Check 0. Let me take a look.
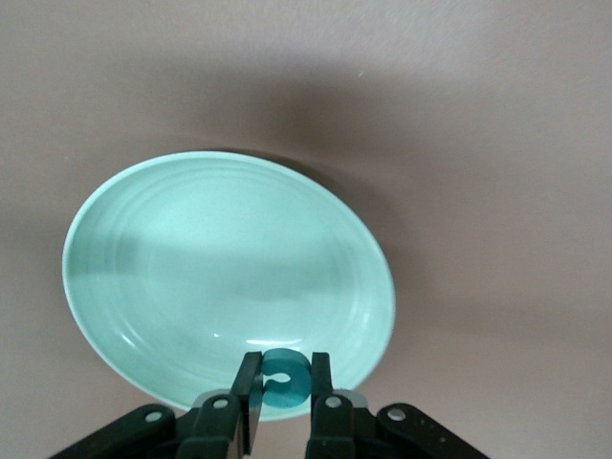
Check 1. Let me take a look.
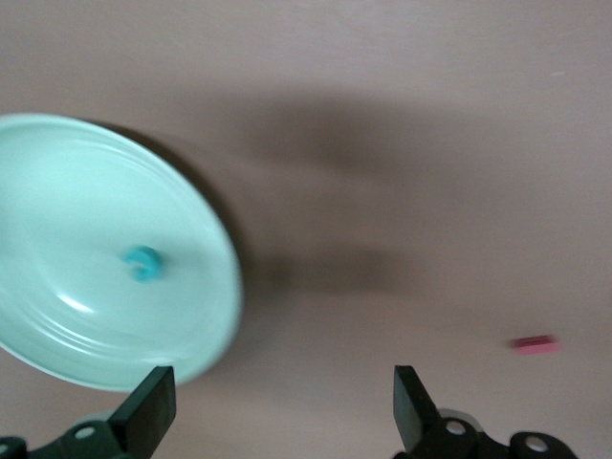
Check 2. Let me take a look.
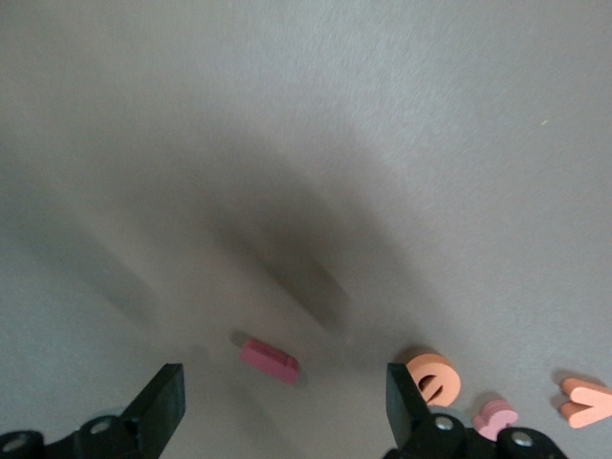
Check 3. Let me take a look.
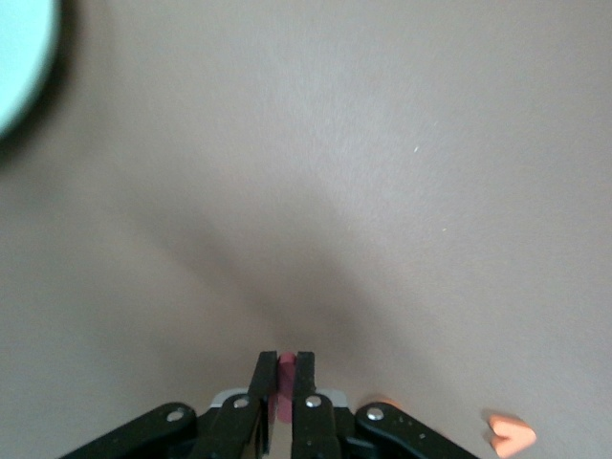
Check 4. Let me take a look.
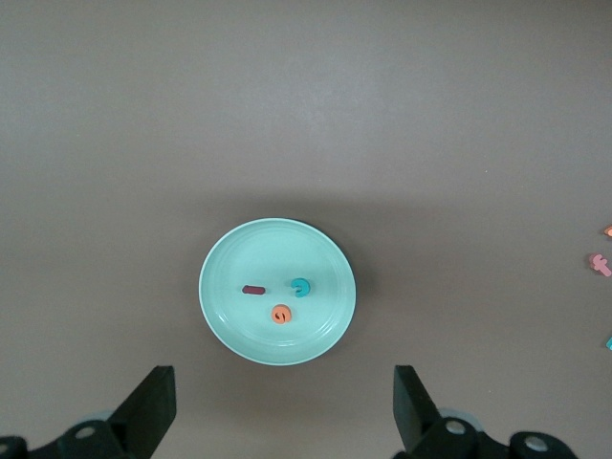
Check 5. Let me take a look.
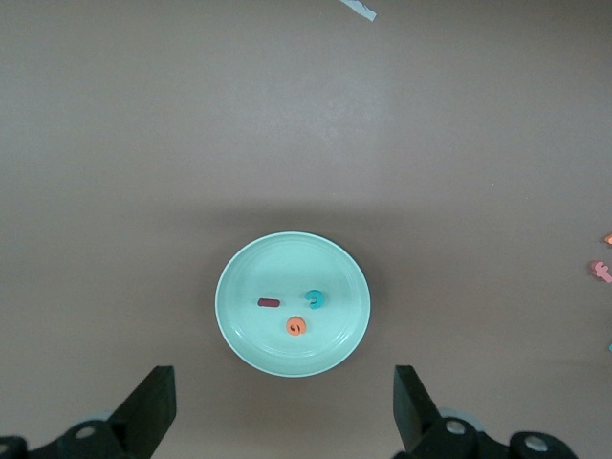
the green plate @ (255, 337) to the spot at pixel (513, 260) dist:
35.7 centimetres.
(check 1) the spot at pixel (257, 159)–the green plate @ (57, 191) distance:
13.1 centimetres.
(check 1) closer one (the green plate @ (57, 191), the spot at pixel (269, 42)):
The spot at pixel (269, 42).
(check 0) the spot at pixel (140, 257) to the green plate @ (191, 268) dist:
3.2 centimetres.
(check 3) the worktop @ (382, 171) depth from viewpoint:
21.2 centimetres.
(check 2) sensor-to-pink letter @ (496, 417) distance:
17.3 centimetres.
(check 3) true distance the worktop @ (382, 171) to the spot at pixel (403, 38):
7.4 centimetres.
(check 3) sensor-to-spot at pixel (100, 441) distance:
9.8 centimetres.
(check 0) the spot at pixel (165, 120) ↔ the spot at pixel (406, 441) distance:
18.3 centimetres.
